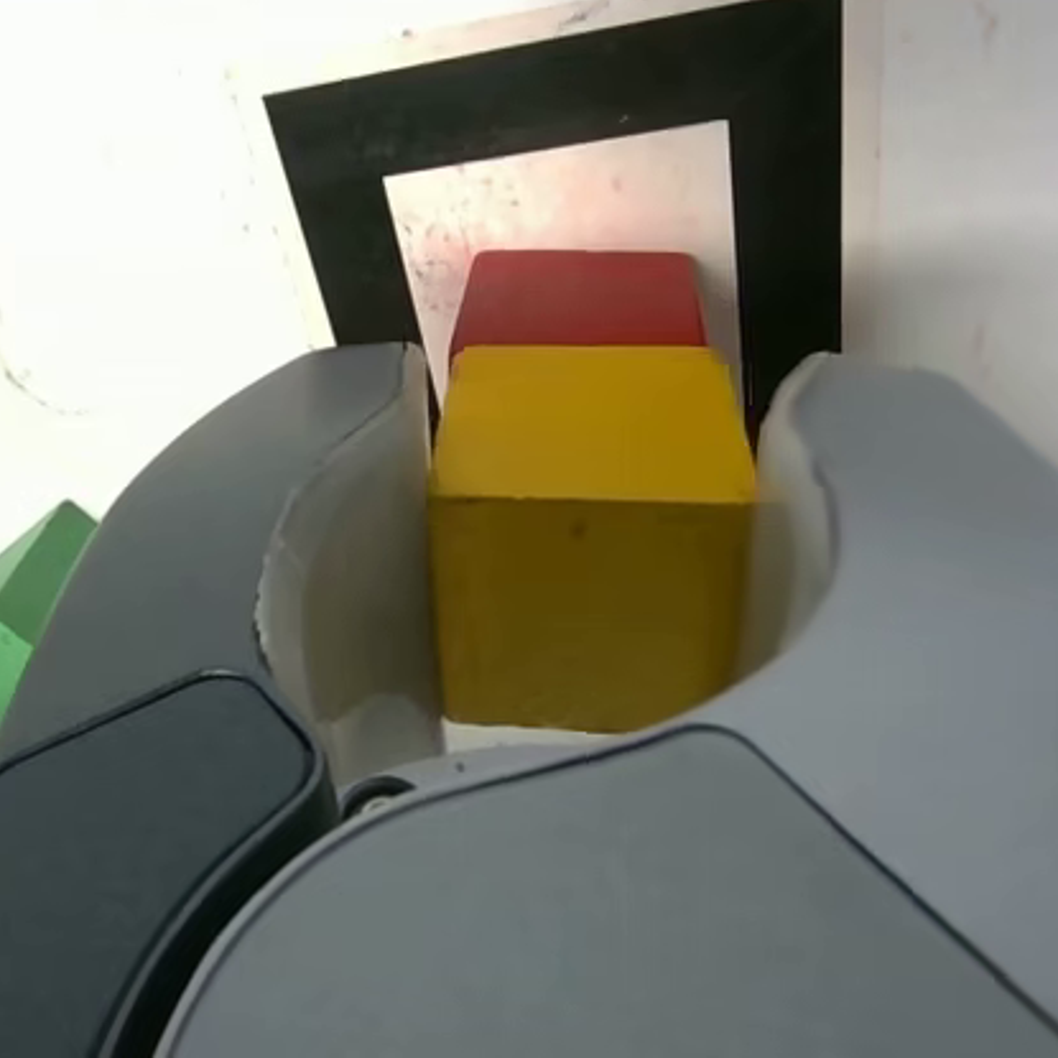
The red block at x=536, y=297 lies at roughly 6.7 inches from the camera.
